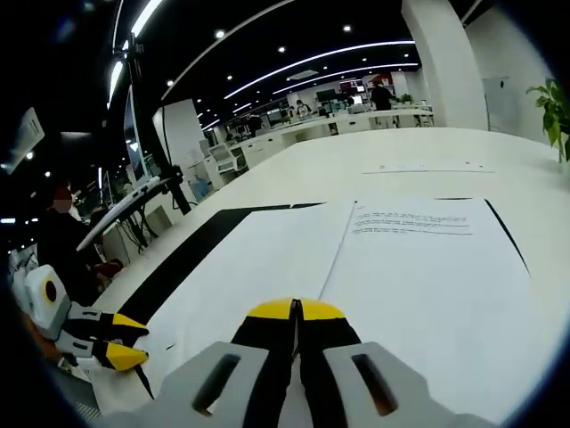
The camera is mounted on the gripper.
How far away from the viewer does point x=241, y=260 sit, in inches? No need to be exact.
Around 8 in.

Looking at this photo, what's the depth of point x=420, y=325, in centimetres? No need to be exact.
Point x=420, y=325 sits about 8 cm away.

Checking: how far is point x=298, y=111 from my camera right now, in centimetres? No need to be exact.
I'd say 482 cm.

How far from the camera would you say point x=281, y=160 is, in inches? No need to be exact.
Point x=281, y=160 sits about 26 in away.

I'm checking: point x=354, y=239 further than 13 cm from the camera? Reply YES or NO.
YES

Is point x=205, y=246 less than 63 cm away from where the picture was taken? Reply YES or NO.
YES

